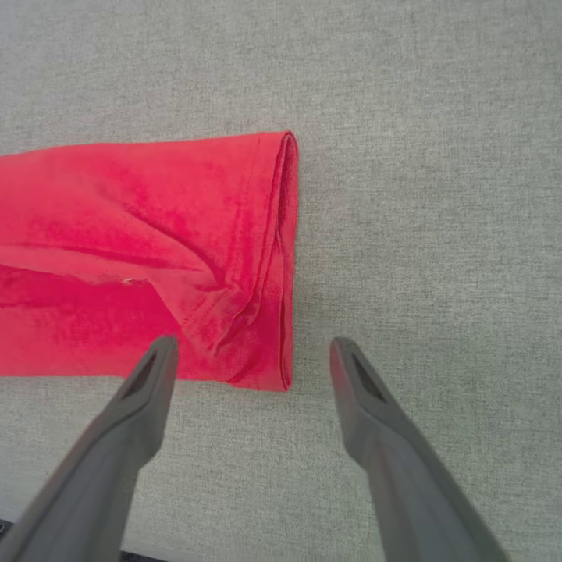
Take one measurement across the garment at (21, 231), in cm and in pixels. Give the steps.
Physical span ≈ 12.0 cm
Edges: (20, 374), (23, 154)
Span in pixels = √((23 − 20)² + (374 − 154)²) = 220 px
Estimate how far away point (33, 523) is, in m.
0.06
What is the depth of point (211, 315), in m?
0.17
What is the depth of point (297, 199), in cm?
18.8
